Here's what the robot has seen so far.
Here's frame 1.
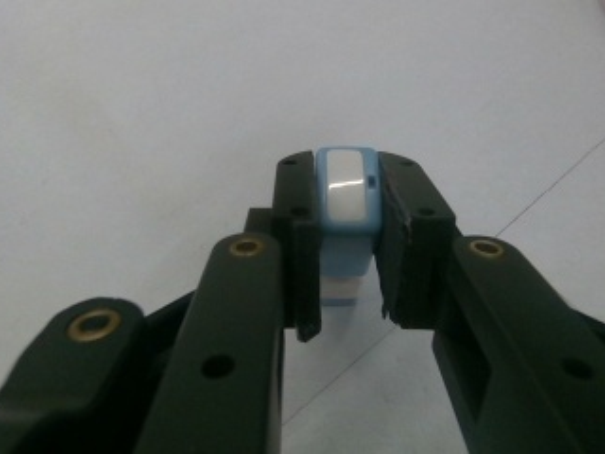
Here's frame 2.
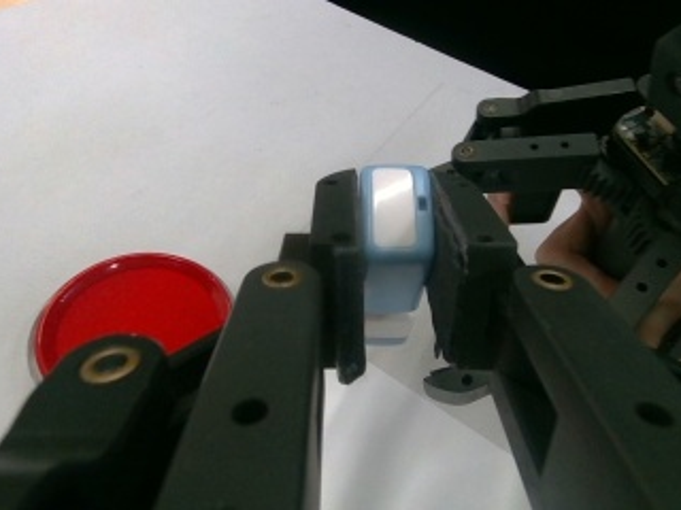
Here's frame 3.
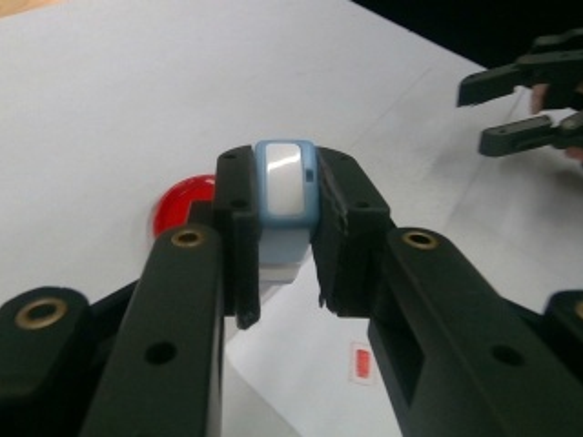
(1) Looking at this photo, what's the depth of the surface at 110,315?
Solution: Approx. 73 millimeters.
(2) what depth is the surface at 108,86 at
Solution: Approx. 294 millimeters.
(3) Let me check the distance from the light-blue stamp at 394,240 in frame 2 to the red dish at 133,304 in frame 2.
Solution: Approx. 140 millimeters.
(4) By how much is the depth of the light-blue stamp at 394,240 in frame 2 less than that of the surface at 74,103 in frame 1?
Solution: 90 millimeters.
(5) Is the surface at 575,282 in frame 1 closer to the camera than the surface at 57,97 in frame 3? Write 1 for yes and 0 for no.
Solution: 1
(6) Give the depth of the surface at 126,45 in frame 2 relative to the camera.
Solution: Approx. 359 millimeters.
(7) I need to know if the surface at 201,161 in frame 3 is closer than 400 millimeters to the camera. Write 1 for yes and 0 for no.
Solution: 1
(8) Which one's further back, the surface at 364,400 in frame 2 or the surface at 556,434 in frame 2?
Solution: The surface at 364,400 in frame 2.
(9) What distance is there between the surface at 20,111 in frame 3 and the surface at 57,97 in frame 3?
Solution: Approx. 28 millimeters.
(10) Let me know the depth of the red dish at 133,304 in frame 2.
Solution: Approx. 198 millimeters.
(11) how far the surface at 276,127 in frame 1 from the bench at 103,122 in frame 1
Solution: Approx. 81 millimeters.
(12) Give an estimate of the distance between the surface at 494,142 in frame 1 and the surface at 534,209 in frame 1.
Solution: Approx. 31 millimeters.
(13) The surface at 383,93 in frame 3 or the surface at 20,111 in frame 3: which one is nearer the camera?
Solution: The surface at 20,111 in frame 3.
